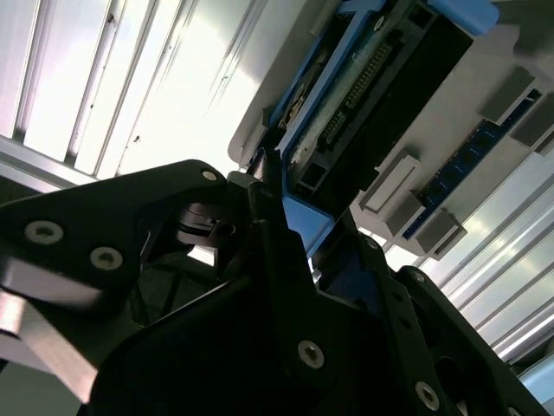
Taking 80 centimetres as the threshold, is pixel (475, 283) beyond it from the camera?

no

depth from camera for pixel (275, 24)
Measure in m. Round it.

0.23 metres

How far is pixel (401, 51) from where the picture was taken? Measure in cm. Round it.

10 centimetres

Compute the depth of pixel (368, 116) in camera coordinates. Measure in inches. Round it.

4 inches

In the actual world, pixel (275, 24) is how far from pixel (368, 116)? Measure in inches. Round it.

6 inches

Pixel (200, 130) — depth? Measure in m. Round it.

0.27 metres

